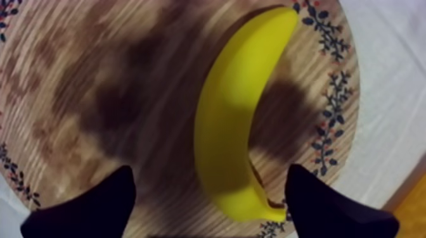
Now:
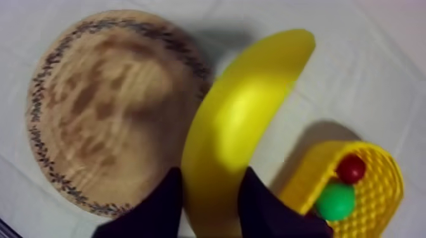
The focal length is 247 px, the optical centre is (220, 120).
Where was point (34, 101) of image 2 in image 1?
out of view
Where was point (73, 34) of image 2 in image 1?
out of view
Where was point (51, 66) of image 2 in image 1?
[6, 22]
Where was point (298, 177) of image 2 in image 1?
[416, 217]
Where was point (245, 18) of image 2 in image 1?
out of view
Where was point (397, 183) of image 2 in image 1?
out of view
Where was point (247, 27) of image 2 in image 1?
out of view
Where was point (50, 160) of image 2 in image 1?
[31, 190]
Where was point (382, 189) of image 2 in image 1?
out of view
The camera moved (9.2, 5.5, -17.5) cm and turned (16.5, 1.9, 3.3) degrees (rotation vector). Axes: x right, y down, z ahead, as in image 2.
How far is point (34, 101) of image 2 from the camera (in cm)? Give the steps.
Same point in image 1: out of view, so can't triangulate
Depth: about 30.0 cm
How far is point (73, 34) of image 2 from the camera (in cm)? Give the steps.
Same point in image 1: out of view, so can't triangulate
Depth: about 30.0 cm
